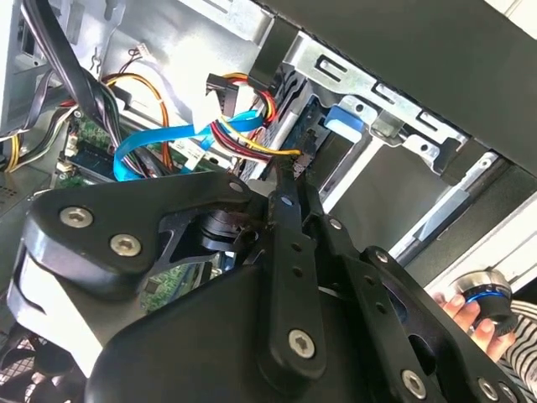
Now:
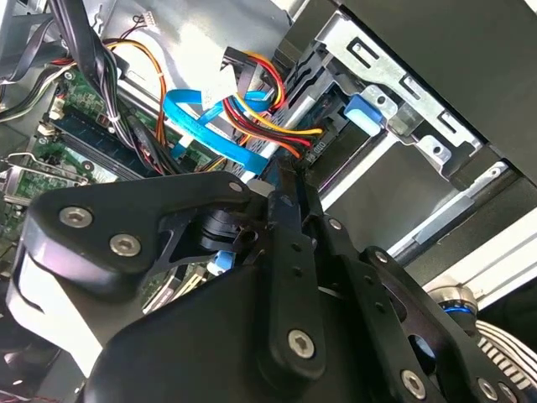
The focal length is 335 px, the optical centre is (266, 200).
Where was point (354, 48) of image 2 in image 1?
[321, 65]
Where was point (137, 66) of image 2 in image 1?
[138, 96]
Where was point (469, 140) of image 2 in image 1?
[453, 136]
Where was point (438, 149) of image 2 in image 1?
[425, 146]
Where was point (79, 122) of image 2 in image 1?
[92, 156]
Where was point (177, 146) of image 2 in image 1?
[184, 168]
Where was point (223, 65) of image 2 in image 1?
[207, 91]
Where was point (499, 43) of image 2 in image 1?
[463, 40]
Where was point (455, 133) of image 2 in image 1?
[436, 131]
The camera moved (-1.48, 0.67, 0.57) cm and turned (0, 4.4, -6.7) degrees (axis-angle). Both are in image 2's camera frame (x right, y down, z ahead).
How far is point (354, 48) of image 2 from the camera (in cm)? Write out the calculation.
Match in image 1: (321, 65)
Lens distortion: small
With the camera's turn undone = (321, 65) rotated by (0, -4.4, 6.7) degrees = (310, 72)
Shift in x = 310 - 354 = -44 px
Pixels from centre = 310 - 266 = 44 px
Depth = (focal length * move right - pixels from centre * move ahead) / shift = (335 * (-1.48) - 44 * 0.57) / (-44) = (-495.8 - 25.08) / (-44) = -520.88 / (-44) = 11.8 cm
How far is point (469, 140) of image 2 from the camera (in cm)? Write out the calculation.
Match in image 1: (453, 136)
Lens distortion: small
With the camera's turn undone = (453, 136) rotated by (0, -4.4, 6.7) degrees = (426, 158)
Shift in x = 426 - 469 = -43 px
Pixels from centre = 426 - 266 = 160 px
Depth = (focal length * move right - pixels from centre * move ahead) / shift = (335 * (-1.48) - 160 * 0.57) / (-43) = (-495.8 - 91.2) / (-43) = -587 / (-43) = 13.7 cm
